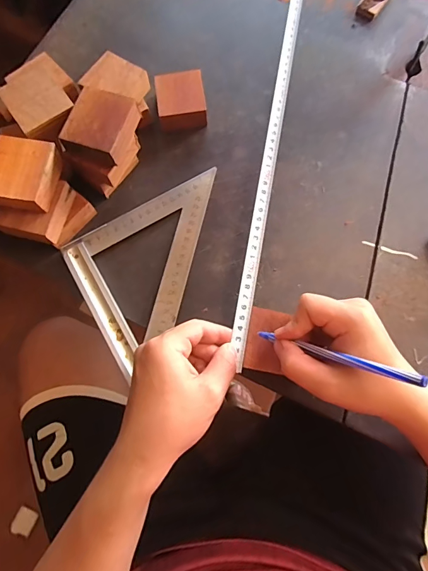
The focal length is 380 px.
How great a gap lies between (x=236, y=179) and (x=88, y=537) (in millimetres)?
347

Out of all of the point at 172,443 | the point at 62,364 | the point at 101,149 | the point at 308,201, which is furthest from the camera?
the point at 62,364

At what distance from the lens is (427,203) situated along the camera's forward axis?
416 millimetres

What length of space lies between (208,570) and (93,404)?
240mm

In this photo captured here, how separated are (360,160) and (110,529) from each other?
0.423 meters

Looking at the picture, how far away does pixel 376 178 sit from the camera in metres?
0.420

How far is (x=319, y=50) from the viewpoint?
0.463 metres

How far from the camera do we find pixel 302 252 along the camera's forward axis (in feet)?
1.322

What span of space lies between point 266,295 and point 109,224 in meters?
0.183

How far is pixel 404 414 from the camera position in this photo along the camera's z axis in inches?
11.52

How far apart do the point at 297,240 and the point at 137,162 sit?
20.2cm

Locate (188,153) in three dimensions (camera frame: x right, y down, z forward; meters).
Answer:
(-0.030, -0.156, 0.428)

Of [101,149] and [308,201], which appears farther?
[308,201]

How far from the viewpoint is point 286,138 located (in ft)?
1.438

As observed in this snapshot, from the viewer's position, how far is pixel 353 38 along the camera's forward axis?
0.467 meters

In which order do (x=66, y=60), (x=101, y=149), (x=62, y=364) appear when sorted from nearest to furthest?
(x=101, y=149) → (x=66, y=60) → (x=62, y=364)

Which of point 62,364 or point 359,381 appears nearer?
point 359,381

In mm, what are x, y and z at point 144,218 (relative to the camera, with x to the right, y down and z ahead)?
(-77, -75, 409)

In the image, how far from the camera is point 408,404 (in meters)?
0.292

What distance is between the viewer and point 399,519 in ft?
1.493

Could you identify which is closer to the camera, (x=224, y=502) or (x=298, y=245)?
(x=298, y=245)

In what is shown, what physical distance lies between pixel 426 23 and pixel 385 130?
0.591 feet

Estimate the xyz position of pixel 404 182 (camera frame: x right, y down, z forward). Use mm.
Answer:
(216, -119, 420)
